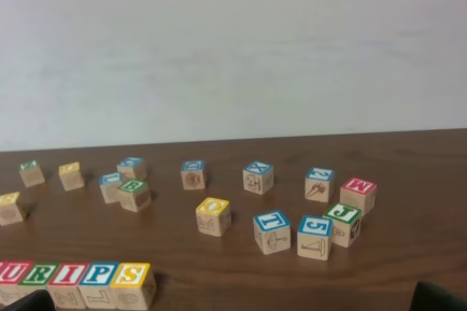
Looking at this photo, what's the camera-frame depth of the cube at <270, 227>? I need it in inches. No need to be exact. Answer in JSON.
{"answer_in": 14}
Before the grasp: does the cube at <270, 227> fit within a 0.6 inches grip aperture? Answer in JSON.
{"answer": false}
